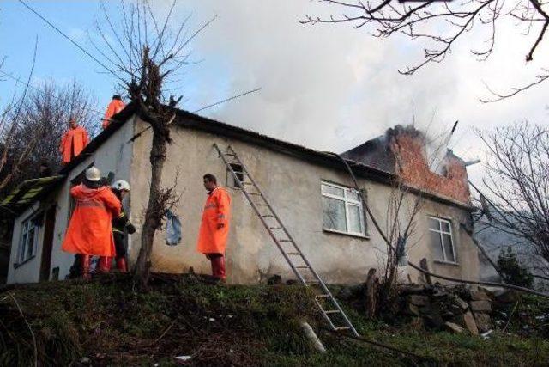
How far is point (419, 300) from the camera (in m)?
9.555
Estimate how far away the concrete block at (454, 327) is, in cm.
898.4
